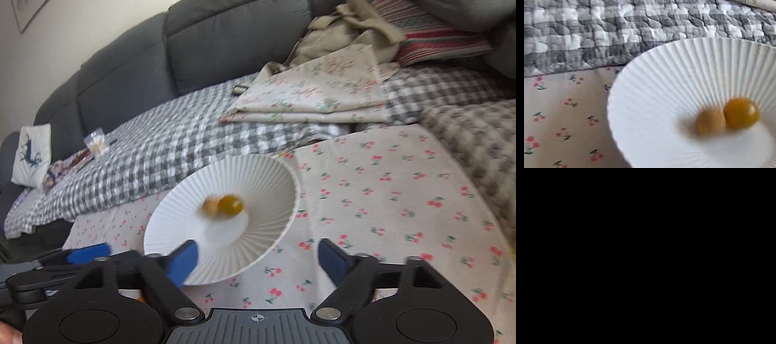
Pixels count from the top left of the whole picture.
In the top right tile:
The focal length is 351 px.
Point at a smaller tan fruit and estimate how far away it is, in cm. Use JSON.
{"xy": [710, 121], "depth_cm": 29.7}
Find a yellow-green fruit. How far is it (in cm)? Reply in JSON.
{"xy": [741, 113], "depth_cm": 29.4}
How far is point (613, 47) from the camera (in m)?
0.359
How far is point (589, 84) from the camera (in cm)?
34.1
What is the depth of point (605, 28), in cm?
36.6
